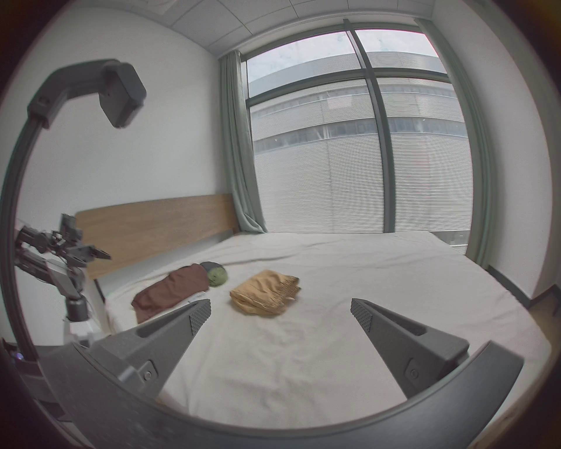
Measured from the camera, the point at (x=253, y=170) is 1.55 meters away.
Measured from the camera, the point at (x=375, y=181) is 1.27 meters away.
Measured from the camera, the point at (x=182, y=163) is 1.14 meters away.
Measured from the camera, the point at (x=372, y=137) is 1.19 meters away.
